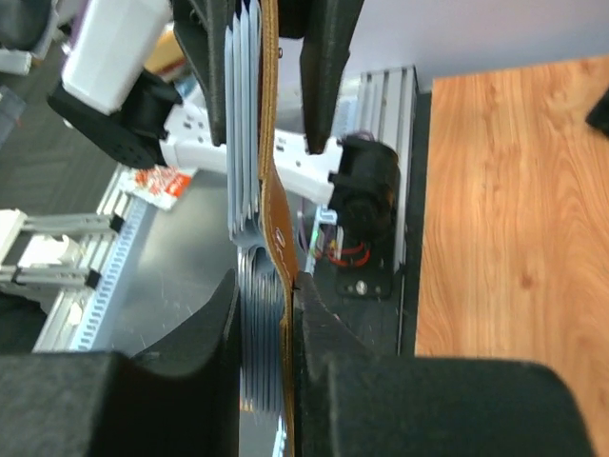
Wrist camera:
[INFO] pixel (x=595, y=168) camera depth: 500 millimeters.
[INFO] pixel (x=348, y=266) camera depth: 535 millimeters.
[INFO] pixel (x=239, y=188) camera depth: 111 millimeters.
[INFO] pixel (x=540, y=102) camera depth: 573 millimeters.
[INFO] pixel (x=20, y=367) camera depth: 32 millimeters.
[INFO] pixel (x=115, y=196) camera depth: 789 millimeters.
